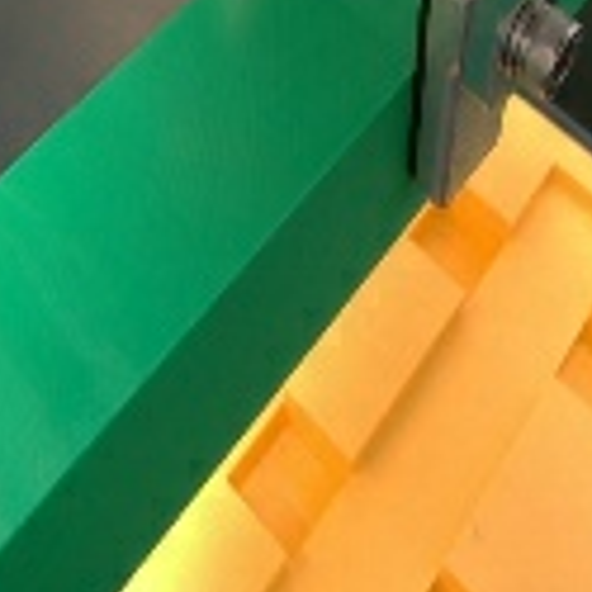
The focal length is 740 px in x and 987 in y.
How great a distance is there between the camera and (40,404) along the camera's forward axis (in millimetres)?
99

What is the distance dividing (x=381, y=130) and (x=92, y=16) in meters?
0.347

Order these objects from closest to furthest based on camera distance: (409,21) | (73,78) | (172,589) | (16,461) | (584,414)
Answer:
(16,461), (409,21), (172,589), (584,414), (73,78)

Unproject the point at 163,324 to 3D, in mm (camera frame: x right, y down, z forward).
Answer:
(-18, 3, 103)

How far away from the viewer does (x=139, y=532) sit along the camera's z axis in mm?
117

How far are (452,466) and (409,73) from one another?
0.579ft

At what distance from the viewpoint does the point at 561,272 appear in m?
0.305

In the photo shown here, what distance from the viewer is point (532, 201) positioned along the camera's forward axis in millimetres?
318

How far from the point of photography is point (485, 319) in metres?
0.297

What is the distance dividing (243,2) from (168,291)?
0.045 m

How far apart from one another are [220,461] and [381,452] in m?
0.157

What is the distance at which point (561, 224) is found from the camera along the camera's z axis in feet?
1.032

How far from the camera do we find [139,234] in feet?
0.357

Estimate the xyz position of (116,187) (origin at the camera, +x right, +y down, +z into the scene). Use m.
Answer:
(-0.027, -0.012, 0.113)

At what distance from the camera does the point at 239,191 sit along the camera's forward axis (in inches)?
4.37

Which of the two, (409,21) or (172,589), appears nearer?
(409,21)

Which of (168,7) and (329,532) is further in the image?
(168,7)

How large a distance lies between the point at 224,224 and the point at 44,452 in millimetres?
34

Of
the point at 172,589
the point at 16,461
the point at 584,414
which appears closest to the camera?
the point at 16,461

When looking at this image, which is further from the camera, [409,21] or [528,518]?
[528,518]

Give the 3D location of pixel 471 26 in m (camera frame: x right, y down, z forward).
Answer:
(0.026, -0.030, 0.106)

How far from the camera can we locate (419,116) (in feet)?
0.405

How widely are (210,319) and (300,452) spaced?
0.191 metres
